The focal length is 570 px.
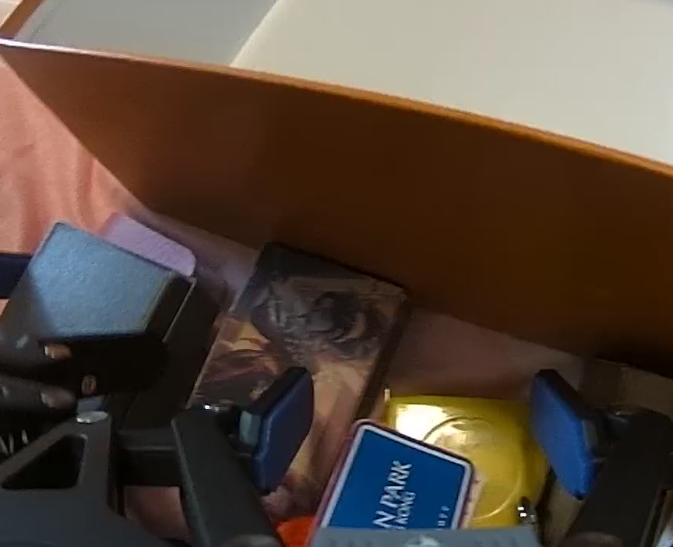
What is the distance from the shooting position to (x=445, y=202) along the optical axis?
5.04 inches

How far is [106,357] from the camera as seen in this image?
0.158m

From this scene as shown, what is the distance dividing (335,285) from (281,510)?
0.256ft

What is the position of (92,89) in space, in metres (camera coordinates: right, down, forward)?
(-0.077, -0.055, 0.163)

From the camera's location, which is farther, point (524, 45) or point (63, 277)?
point (524, 45)

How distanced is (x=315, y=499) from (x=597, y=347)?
102mm

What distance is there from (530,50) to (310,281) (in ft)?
0.483

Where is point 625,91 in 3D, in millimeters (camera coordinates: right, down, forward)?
(122, -78, 220)

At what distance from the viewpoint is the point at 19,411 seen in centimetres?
10.7

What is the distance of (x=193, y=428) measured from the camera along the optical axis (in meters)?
0.093

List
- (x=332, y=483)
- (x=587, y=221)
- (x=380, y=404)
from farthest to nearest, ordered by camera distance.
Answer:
(x=380, y=404) → (x=332, y=483) → (x=587, y=221)

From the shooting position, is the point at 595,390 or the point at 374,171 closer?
the point at 374,171

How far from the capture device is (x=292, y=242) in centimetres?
20.7

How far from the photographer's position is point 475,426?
179 mm

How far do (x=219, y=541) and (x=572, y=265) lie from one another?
10.1cm

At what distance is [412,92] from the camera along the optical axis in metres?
0.250

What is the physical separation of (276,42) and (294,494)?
22.0 cm

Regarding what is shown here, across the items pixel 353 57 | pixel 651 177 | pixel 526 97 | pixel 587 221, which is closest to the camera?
pixel 651 177

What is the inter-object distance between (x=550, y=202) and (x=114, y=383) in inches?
5.05

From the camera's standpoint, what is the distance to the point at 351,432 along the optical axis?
0.169 m

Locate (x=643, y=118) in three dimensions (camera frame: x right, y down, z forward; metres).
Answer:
(0.126, -0.064, 0.212)

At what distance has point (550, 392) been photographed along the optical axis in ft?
0.369

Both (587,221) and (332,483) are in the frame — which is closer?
(587,221)
